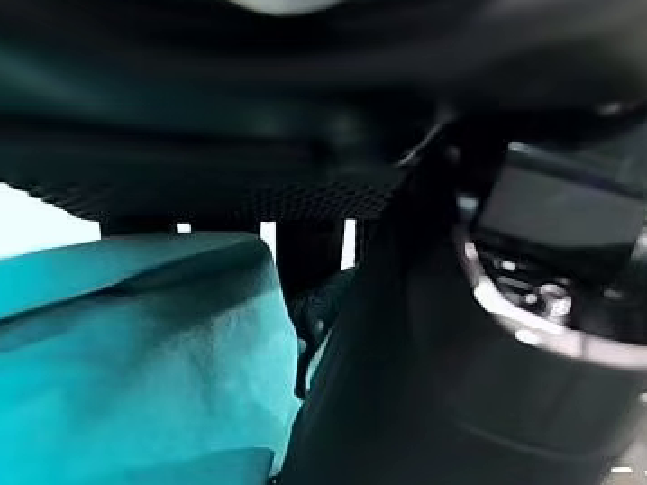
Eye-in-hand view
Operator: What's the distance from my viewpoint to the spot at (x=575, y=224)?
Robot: 6.5 cm
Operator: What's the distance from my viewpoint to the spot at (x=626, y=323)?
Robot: 6.3 cm
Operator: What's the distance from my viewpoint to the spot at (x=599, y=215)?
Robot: 6.5 cm
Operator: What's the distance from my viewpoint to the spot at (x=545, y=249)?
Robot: 6.5 cm
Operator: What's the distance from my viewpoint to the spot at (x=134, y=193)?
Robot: 8.1 cm
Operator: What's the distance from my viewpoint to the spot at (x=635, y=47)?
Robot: 5.9 cm
